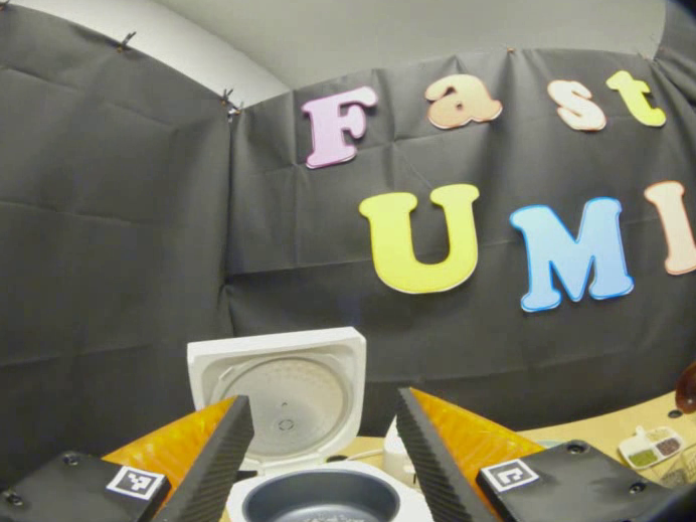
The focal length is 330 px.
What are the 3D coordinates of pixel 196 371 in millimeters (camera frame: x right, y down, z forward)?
(-188, 162, 353)

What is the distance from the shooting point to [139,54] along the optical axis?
78.1 centimetres

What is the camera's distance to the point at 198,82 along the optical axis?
1130 mm

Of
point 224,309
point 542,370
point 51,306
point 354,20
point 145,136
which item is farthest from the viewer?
point 354,20

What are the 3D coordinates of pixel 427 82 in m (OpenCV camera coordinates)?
(0.309, -0.726, 0.977)

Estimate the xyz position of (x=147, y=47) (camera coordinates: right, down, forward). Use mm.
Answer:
(-1211, -1529, 1280)

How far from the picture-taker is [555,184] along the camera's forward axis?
75.6 cm

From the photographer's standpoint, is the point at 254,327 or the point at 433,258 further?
the point at 254,327

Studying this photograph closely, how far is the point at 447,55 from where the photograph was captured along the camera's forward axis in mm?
958

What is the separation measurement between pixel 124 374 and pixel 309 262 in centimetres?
69.9

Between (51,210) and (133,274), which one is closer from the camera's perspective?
(51,210)

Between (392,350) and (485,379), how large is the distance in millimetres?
288

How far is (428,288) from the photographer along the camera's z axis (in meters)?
0.868

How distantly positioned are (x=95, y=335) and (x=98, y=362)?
8.5 centimetres

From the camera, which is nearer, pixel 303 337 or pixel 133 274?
pixel 303 337

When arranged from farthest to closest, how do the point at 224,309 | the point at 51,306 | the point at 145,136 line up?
the point at 224,309 → the point at 145,136 → the point at 51,306

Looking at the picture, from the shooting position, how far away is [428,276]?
87.4 centimetres

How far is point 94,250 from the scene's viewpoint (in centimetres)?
66.3

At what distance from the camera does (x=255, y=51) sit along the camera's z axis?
7.281 feet

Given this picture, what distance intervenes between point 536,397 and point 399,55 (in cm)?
281.0

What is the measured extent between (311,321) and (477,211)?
0.626 meters

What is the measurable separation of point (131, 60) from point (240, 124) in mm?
638

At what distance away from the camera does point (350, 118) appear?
106.9cm
